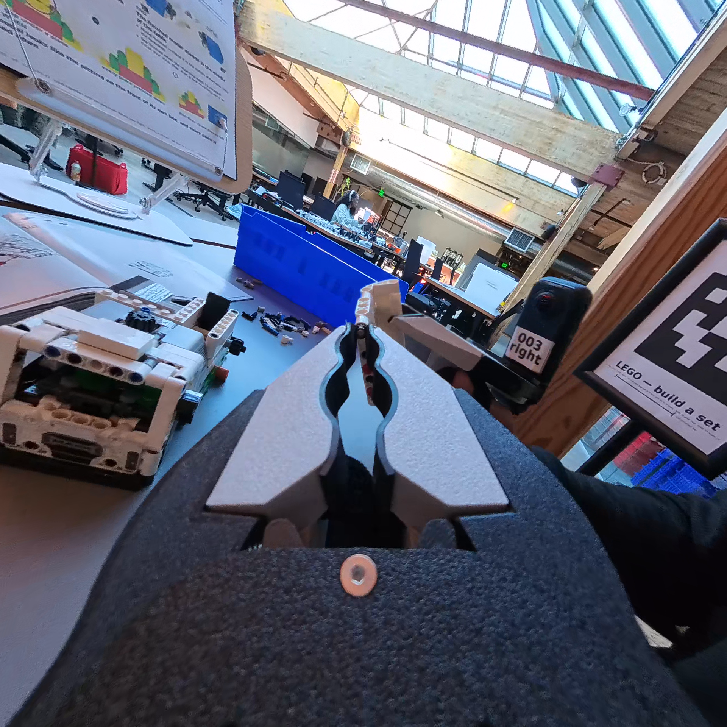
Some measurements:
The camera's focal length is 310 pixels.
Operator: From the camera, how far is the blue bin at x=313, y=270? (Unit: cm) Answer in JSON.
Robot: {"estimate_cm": 49.6}
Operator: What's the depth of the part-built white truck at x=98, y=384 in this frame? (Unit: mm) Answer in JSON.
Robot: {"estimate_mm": 149}
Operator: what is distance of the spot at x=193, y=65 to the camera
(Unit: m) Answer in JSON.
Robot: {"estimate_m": 0.448}
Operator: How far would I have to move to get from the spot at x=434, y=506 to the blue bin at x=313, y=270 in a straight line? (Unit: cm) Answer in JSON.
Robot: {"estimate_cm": 47.7}
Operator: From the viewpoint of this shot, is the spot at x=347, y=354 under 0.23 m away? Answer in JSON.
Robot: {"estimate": true}
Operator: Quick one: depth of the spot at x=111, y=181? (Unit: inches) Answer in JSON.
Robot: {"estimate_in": 121.4}
